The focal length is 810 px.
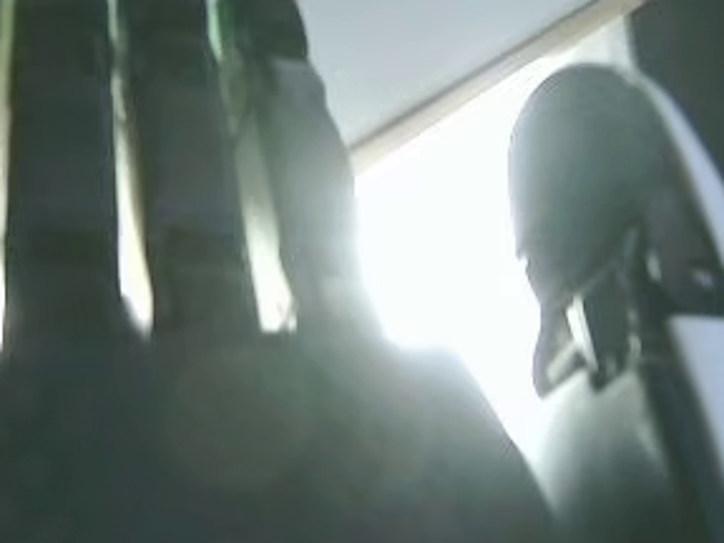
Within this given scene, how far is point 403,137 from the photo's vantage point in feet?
0.98

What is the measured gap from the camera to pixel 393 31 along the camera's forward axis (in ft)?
0.94

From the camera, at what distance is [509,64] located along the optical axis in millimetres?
329

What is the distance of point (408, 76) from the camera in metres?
0.29
